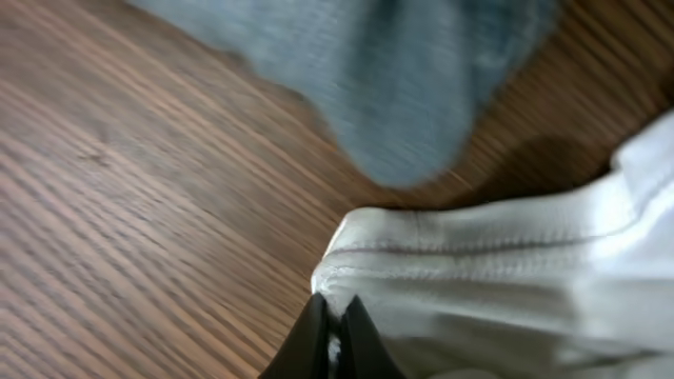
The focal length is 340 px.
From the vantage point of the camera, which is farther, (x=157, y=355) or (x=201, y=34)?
(x=157, y=355)

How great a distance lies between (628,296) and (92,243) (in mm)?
159

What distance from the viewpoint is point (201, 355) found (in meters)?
0.11

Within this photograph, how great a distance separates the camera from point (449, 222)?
9.6 cm

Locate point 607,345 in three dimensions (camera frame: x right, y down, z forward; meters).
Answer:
(0.082, 0.047, 0.103)

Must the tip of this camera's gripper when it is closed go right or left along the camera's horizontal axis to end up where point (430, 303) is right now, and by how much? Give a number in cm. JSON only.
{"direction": "right", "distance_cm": 2.8}

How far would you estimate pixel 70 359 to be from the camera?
4.42 inches

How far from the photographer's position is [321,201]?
0.10 m

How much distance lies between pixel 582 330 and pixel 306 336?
87mm

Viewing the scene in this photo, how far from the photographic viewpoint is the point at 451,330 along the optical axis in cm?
10.3

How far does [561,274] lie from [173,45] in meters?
0.12

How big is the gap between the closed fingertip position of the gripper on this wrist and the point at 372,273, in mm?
15

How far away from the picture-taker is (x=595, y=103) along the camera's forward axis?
0.09 m

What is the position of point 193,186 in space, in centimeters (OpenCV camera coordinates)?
(-4.1, -0.1, 9.7)

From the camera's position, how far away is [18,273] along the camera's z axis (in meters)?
0.10

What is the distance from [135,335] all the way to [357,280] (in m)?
0.07

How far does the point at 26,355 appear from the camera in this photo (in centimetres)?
11.2

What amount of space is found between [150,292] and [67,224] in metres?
0.03

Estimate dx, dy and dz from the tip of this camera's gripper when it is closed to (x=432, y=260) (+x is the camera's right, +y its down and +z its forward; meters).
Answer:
(0.028, -0.014, 0.002)

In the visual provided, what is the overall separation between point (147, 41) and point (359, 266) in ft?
0.27

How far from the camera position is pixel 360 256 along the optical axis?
3.86 inches

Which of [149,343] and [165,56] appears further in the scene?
[149,343]

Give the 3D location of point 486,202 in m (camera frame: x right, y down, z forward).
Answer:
(0.042, 0.003, 0.096)

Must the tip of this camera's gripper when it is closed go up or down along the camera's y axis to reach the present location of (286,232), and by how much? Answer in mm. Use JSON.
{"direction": "up", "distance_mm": 22}
